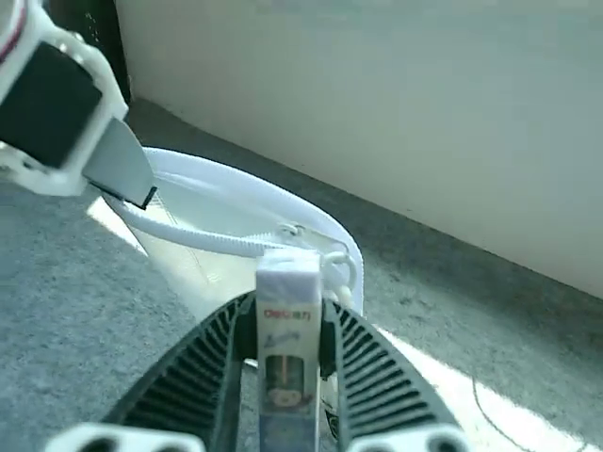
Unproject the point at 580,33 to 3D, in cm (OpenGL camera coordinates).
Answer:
(22.2, 16.0, -35.0)

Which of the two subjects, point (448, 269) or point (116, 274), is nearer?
point (116, 274)

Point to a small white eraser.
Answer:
[287, 273]

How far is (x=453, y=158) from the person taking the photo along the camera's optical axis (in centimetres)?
46.7

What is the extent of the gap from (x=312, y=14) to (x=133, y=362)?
15.66 inches

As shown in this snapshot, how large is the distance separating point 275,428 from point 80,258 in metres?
0.381

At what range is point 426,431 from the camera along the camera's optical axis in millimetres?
76

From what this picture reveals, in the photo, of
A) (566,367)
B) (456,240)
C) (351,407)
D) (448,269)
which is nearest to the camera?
(351,407)

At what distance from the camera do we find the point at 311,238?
19.1cm

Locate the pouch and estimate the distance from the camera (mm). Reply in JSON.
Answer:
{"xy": [236, 217], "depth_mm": 198}

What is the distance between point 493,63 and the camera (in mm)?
401

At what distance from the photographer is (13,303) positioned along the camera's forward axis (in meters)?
0.375

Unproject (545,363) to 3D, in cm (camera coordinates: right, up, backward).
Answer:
(20.4, -11.9, -37.3)

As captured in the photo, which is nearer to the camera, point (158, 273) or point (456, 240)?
point (158, 273)

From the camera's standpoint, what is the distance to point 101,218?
0.482m

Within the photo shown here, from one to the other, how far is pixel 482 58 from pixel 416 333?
0.266m

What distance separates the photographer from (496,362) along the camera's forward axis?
36.9 cm

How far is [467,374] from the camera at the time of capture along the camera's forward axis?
35.7 cm

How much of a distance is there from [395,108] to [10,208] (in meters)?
0.450
